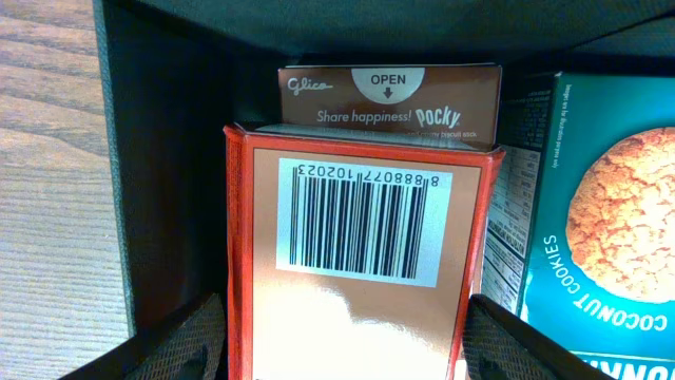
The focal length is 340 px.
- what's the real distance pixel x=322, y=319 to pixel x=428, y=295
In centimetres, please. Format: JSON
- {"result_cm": 2.7}
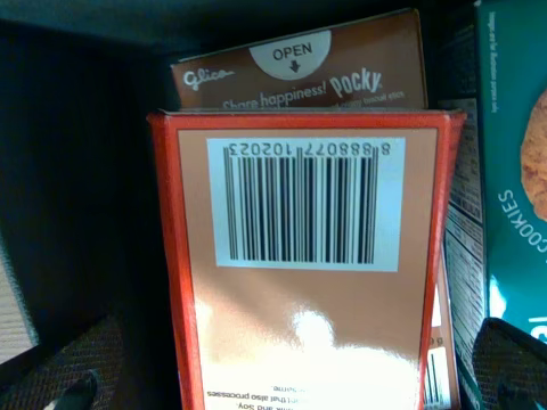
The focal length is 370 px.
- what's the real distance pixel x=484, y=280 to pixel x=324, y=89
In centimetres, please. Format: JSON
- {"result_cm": 7.3}
